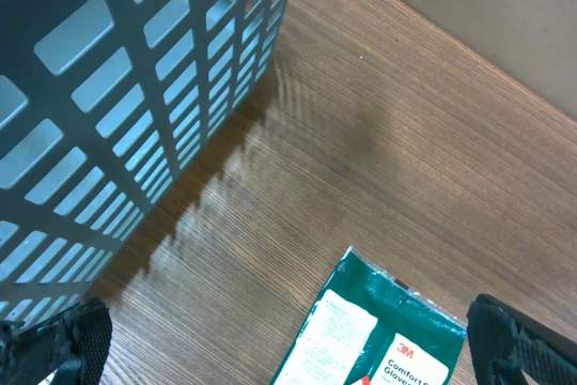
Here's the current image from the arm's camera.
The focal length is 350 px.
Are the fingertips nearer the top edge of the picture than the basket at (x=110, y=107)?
no

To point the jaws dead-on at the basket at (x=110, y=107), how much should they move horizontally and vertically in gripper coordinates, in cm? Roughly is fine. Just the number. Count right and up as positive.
-7, 4

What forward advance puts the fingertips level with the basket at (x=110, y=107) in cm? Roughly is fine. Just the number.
7

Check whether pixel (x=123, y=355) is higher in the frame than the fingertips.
no

